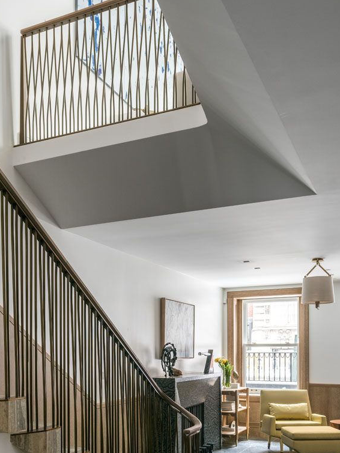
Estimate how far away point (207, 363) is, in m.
7.977
